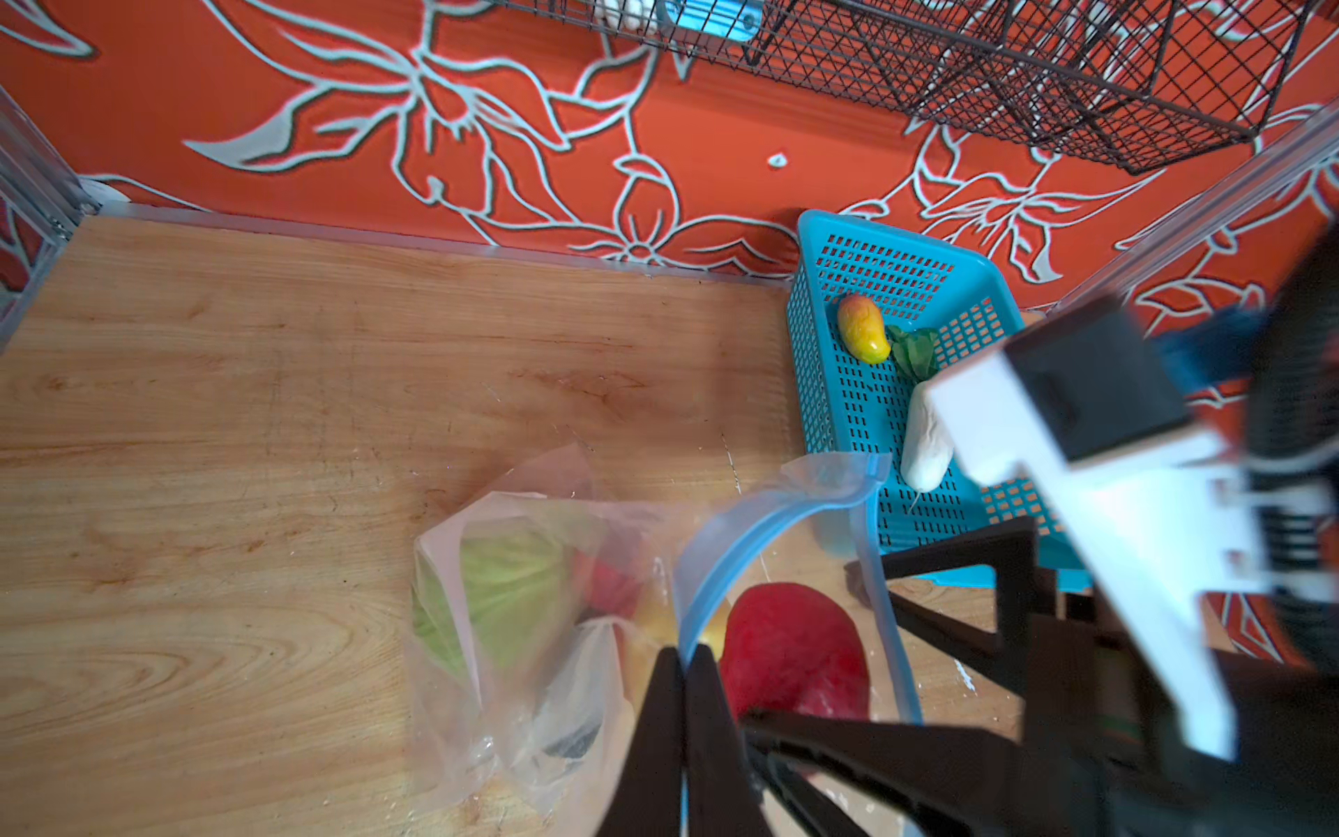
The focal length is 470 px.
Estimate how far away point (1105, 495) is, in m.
0.106
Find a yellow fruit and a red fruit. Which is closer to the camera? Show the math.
Yellow fruit: at (858, 312), depth ≈ 54.2 cm
Red fruit: at (820, 675), depth ≈ 15.2 cm
Depths: 15.2 < 54.2
Closer: red fruit
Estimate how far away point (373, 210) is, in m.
0.464
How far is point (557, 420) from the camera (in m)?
0.426
